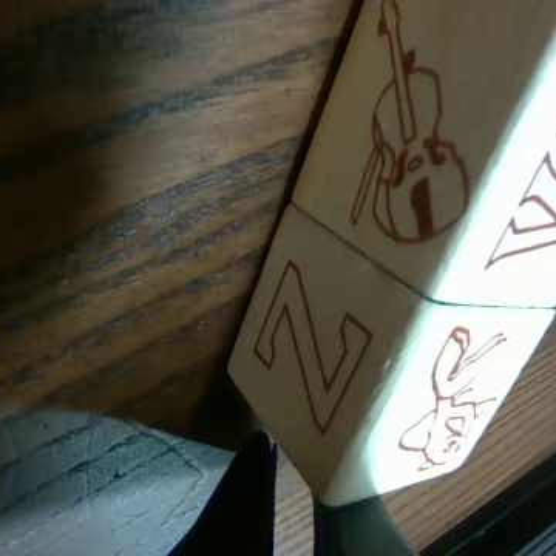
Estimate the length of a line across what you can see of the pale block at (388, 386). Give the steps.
Physical size ≈ 3.8 cm
Opposite edges: (243, 327), (485, 425)
Apparent size = √((485 − 243)² + (425 − 327)²) = 261 px
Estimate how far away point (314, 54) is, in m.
0.063
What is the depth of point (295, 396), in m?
0.068
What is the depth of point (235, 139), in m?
0.064
